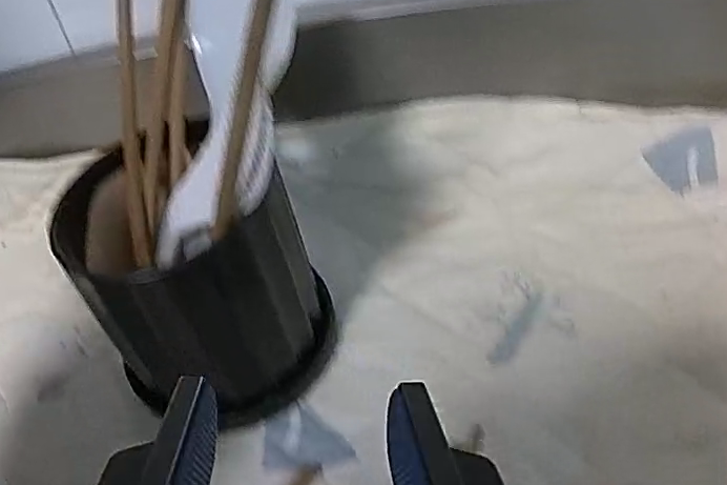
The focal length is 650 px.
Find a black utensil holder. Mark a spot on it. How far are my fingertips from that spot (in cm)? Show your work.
Where the fingertips would meet: pixel (302, 402), depth ≈ 12.9 cm
Black utensil holder: pixel (244, 317), depth ≈ 26.1 cm
Forward = object depth − fingertip depth = 26.1 − 12.9 = 13.2 cm
Right of the fingertips ≈ -2.3 cm
Down from the fingertips ≈ 0.1 cm
Distance = √(forward² + right² + down²) = √(13.2² + (-2.3)² + 0.1²) = 13.4 cm
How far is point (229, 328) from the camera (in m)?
0.261
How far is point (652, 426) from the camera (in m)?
0.242
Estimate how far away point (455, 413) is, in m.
0.276
